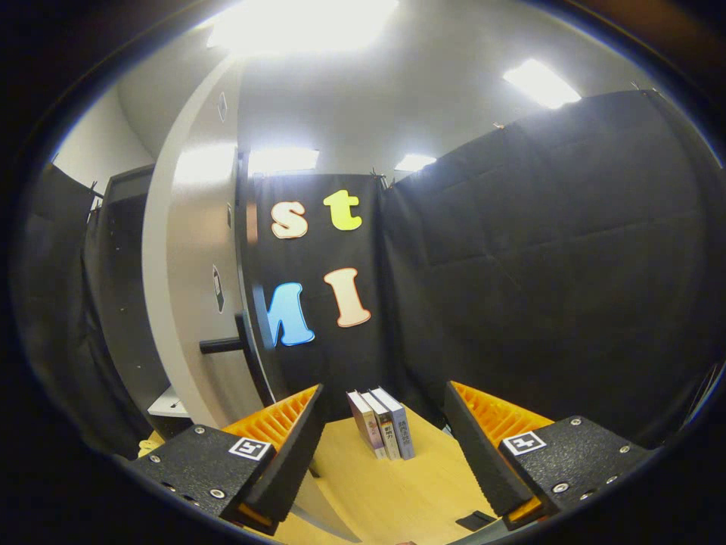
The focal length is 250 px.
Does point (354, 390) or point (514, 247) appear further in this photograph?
point (354, 390)

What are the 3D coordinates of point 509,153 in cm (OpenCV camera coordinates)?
(44.8, -44.5, 59.9)

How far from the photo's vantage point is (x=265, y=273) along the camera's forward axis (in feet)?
3.498

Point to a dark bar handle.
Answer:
(221, 346)

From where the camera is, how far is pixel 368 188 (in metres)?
1.313

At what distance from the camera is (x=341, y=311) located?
1.102 meters

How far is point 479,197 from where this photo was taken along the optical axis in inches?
29.21

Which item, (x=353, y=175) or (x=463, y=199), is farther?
(x=353, y=175)

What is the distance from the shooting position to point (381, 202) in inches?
50.71

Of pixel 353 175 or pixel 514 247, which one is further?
pixel 353 175

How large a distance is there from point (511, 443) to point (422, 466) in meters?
0.516

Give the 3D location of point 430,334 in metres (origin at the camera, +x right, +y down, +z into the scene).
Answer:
(0.293, 0.314, 1.025)

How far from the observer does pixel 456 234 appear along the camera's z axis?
0.864m

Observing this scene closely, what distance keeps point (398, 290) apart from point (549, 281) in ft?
2.269

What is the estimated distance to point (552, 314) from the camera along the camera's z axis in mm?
538

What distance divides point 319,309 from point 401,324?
38.3 centimetres

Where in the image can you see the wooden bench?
[397,492]

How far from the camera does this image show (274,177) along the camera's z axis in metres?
1.196

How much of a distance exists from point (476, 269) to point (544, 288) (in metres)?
0.267
